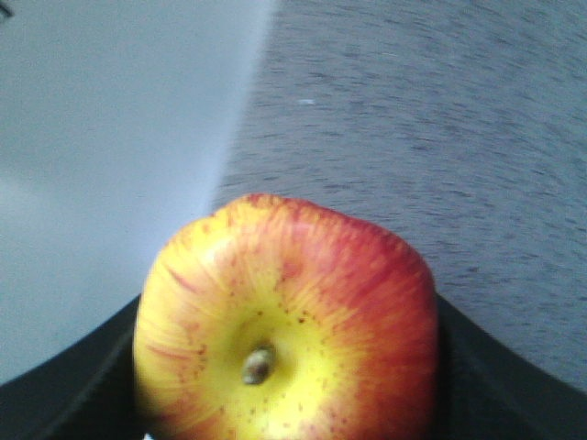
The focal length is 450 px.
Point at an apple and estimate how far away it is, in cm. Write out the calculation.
Pixel: (288, 321)
Endpoints: (138, 317), (437, 317)
Span in the image = 437 - 138 = 299 px
True span ≈ 5.8 cm
Distance from the camera = focal length · true span / span in the image = 450 · 5.8 / 299 = 8.7 cm
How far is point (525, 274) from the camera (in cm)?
23.4
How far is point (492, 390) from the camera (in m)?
0.072
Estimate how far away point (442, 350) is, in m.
0.090
